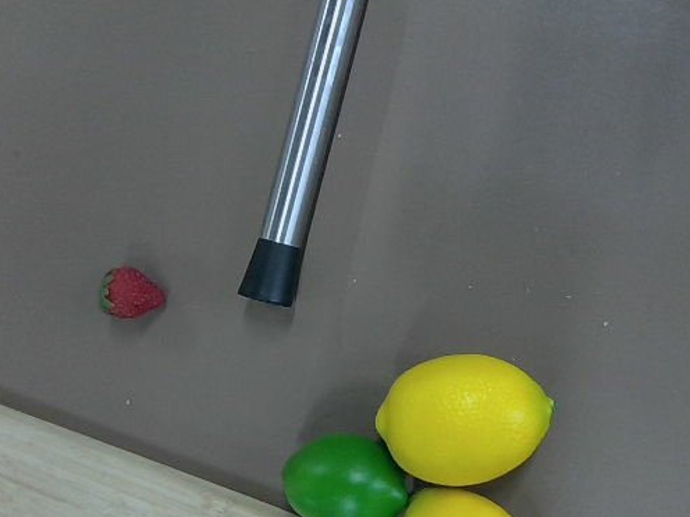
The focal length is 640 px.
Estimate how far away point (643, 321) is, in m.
0.351
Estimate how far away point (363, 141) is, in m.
0.383
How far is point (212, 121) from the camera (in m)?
0.404
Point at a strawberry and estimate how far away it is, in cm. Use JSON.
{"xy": [128, 295], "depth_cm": 38.8}
